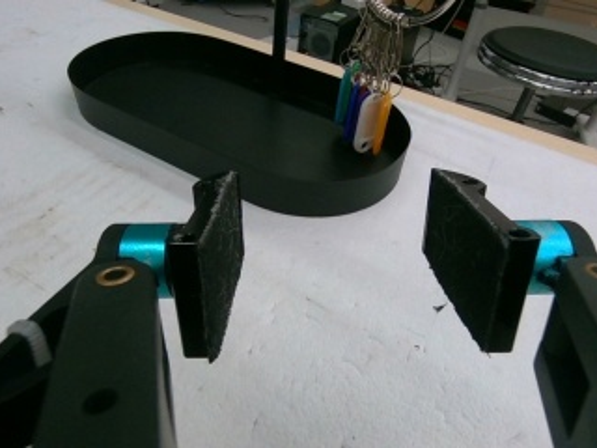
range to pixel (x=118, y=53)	387mm
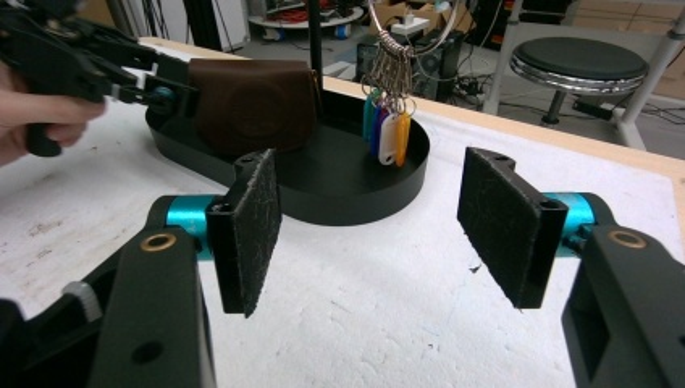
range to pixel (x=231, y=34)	2375mm
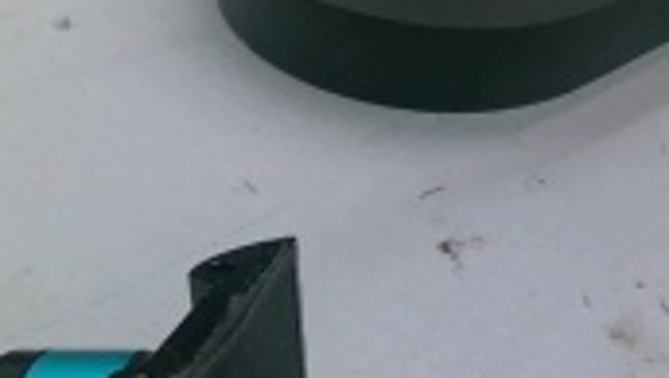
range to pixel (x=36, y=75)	280mm
